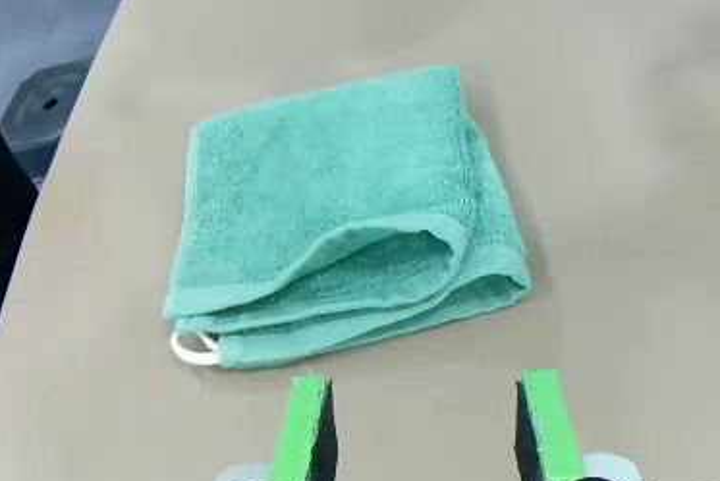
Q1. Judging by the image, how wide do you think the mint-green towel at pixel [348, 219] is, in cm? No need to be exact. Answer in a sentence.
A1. The mint-green towel at pixel [348, 219] is roughly 19 cm across.

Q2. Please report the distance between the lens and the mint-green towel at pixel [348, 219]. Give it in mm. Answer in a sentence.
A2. Measured from the camera, the mint-green towel at pixel [348, 219] is 386 mm away.

